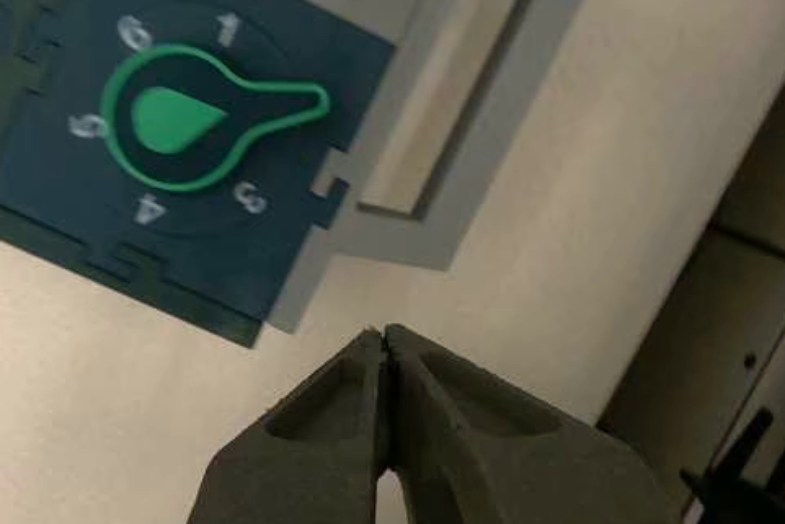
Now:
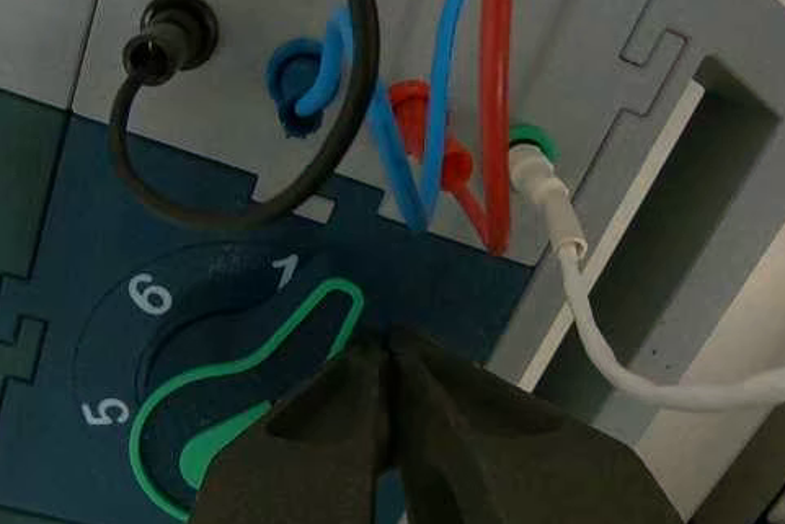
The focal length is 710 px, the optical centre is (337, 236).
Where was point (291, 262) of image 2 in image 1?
[231, 20]
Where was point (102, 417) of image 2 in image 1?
[83, 129]
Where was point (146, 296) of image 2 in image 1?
[131, 35]
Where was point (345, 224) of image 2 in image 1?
[271, 0]
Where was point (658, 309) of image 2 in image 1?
[487, 95]
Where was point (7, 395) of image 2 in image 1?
[21, 104]
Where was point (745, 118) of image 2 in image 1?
out of view
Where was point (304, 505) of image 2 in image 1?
on the gripper
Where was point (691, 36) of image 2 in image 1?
out of view
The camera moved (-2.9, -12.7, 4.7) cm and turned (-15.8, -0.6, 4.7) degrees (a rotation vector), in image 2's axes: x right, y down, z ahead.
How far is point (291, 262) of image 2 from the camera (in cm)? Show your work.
Same point in image 1: (231, 20)
Lens distortion: small
Corrected for the turn = (231, 20) rotated by (15.8, 0.6, -4.7) degrees = (196, -208)
Shift in y = -208 - 262 = -470 px
Pixels from centre = -208 - 236 = -444 px
Depth = (focal length × move down - pixels from centre × move ahead) / shift = (710 × (-12.7) - (-444) × 4.7) / (-470) = (-9017 - (-2086.8)) / (-470) = -6930.2 / (-470) = 14.7 cm
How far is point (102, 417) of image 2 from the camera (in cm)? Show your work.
Same point in image 1: (83, 129)
Lens distortion: small
Corrected for the turn = (83, 129) rotated by (15.8, 0.6, -4.7) degrees = (54, -61)
Shift in y = -61 - 417 = -478 px
Pixels from centre = -61 - 236 = -297 px
Depth = (focal length × move down - pixels from centre × move ahead) / shift = (710 × (-12.7) - (-297) × 4.7) / (-478) = (-9017 - (-1395.9)) / (-478) = -7621.1 / (-478) = 15.9 cm
